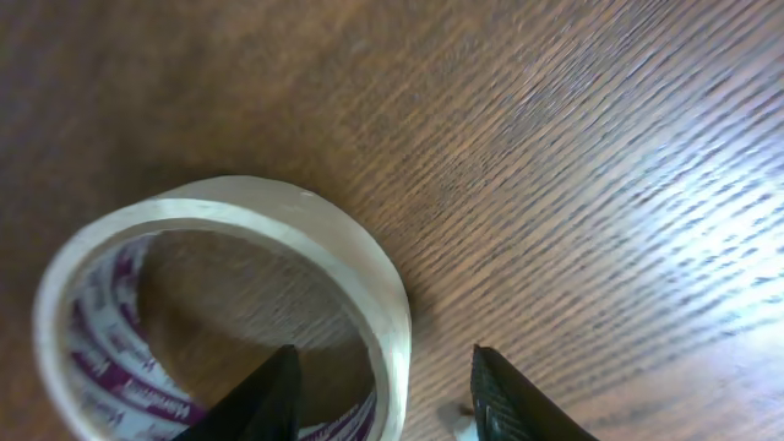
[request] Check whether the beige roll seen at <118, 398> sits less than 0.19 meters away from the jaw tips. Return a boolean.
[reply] true
